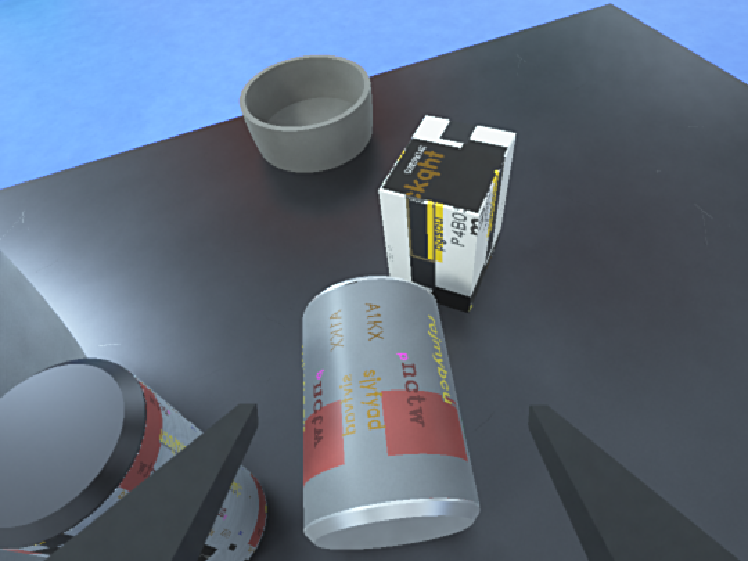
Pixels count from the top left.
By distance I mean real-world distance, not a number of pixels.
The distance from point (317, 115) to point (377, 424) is 322 mm.
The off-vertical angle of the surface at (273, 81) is 2°.
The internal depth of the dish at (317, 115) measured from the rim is 39 mm.
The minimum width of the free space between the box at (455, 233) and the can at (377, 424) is 23 mm.
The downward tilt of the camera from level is 54°.
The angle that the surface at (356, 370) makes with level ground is 10°.
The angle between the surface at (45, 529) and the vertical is 45°.
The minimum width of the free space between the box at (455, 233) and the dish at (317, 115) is 93 mm.
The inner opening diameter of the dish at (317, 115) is 99 mm.
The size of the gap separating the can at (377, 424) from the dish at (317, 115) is 164 mm.
